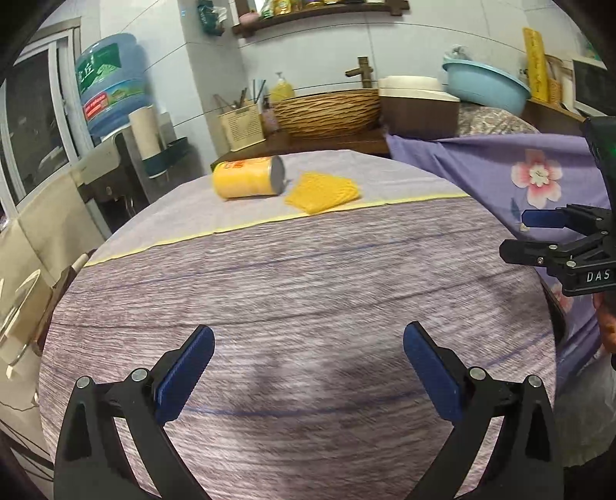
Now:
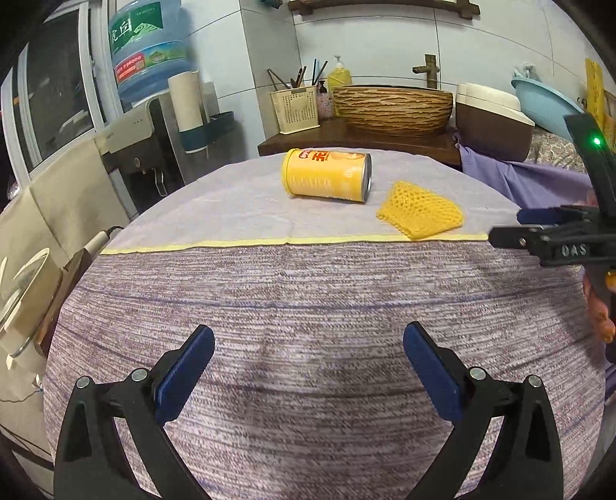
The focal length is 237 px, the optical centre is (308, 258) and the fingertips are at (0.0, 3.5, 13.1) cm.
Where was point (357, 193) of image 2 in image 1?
[268, 188]
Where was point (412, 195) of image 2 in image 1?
[314, 181]
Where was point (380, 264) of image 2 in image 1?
[278, 235]
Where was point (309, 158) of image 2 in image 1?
[231, 167]
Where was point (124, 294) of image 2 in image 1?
[103, 288]
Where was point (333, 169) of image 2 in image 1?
[248, 172]
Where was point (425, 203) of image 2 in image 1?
[325, 185]
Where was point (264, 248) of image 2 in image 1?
[198, 238]
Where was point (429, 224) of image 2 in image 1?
[325, 200]
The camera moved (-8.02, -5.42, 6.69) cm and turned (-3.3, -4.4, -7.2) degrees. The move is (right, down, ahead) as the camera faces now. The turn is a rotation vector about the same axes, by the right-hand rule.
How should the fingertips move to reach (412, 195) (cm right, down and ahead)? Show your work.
Same point in image 1: (314, 181)
Lens distortion: too large to triangulate
Depth ≈ 27.5 cm
Right of the camera ≈ 13.2 cm
Down from the camera ≈ -8.1 cm
Offset = (right, down, depth) - fingertips = (13.2, -8.1, 27.5) - (0.0, 3.5, 13.1) = (13.2, -11.6, 14.4) cm
Between the fingers? no
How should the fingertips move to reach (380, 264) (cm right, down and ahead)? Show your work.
Same point in image 1: (278, 235)
Lens distortion: small
Without the rotation = (278, 235) rotated by (3.3, 4.4, 7.2) degrees = (300, 219)
Disparity in x = 300 - 380 = -80 px
Pixels from centre = 300 - 308 = -8 px
Depth = (focal length · move right - pixels from centre · move ahead) / disparity = (237 · (-8.02) - (-8) · 6.69) / (-80) = (-1900.74 - (-53.52)) / (-80) = -1847.22 / (-80) = 23.1 cm
Right of the camera ≈ 7.2 cm
Down from the camera ≈ 0.6 cm
Offset = (right, down, depth) - fingertips = (7.2, 0.6, 23.1) - (0.0, 3.5, 13.1) = (7.2, -2.9, 10.0) cm
Between the fingers? no
